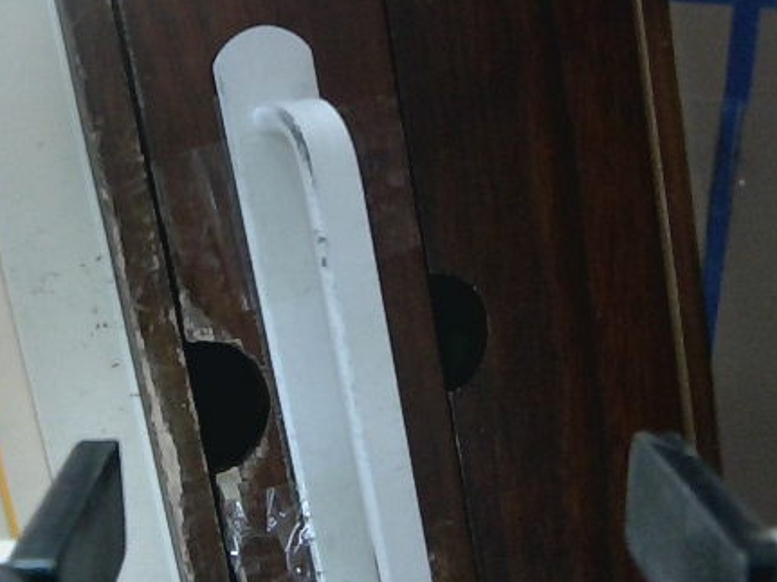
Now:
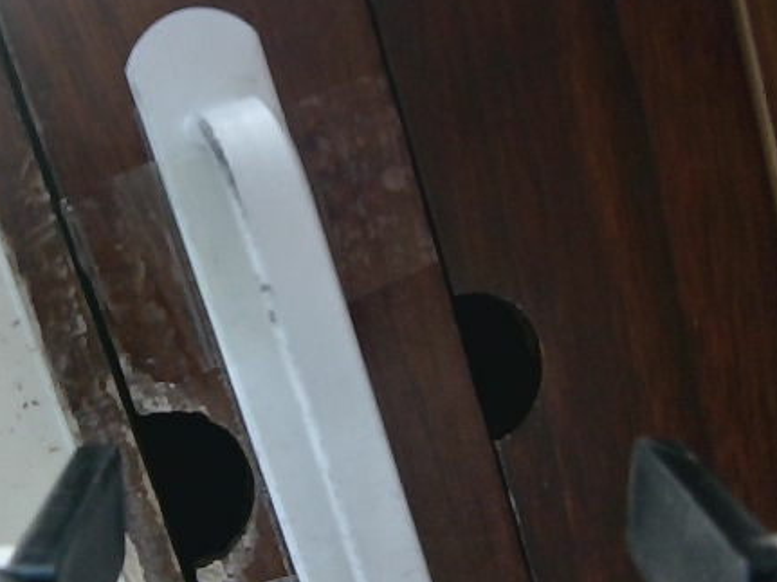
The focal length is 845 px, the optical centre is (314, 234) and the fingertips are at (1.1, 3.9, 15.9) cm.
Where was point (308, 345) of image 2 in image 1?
[348, 286]
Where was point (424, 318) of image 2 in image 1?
[407, 288]
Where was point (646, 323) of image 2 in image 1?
[564, 311]
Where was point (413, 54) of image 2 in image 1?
[418, 84]
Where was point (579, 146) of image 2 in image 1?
[528, 169]
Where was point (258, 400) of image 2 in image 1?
[284, 337]
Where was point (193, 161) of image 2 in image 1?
[257, 143]
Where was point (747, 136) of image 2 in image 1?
[644, 177]
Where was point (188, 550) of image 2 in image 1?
[214, 455]
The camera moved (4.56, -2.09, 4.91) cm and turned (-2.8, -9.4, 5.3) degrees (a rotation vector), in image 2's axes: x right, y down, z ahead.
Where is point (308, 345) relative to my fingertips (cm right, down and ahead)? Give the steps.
Match in image 1: (348, 286)
Lens distortion: small
With the camera's turn undone = (348, 286) rotated by (2.8, 9.4, -5.3) degrees = (492, 235)
Disparity in x = 492 - 308 = 184 px
Pixels from centre = 492 - 314 = 178 px
Depth = (focal length × move right - pixels from centre × move ahead) / disparity = (845 × 4.56 - 178 × 4.91) / 184 = (3853.2 - 873.98) / 184 = 2979.22 / 184 = 16.2 cm
Right of the camera = (x - centre x) × depth / focal length = (308 - 314) × 16.2 / 845 = -0.1 cm
Down from the camera = (y - centre y) × depth / focal length = (345 - 234) × 16.2 / 845 = 2.1 cm
Offset = (right, down, depth) - fingertips = (-0.1, 2.1, 16.2) - (1.1, 3.9, 15.9) = (-1.2, -1.8, 0.3) cm
Would the fingertips close on that exact spot? maybe
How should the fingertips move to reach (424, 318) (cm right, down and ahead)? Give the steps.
Match in image 1: (407, 288)
Lens distortion: small
With the camera's turn undone = (407, 288) rotated by (2.8, 9.4, -5.3) degrees = (554, 232)
Disparity in x = 554 - 424 = 130 px
Pixels from centre = 554 - 314 = 240 px
Depth = (focal length × move right - pixels from centre × move ahead) / disparity = (845 × 4.56 - 240 × 4.91) / 130 = (3853.2 - 1178.4) / 130 = 2674.8 / 130 = 20.6 cm
Right of the camera = (x - centre x) × depth / focal length = (424 - 314) × 20.6 / 845 = 2.7 cm
Down from the camera = (y - centre y) × depth / focal length = (318 - 234) × 20.6 / 845 = 2.0 cm
Offset = (right, down, depth) - fingertips = (2.7, 2.0, 20.6) - (1.1, 3.9, 15.9) = (1.6, -1.9, 4.7) cm
Would the fingertips close on that exact spot? no
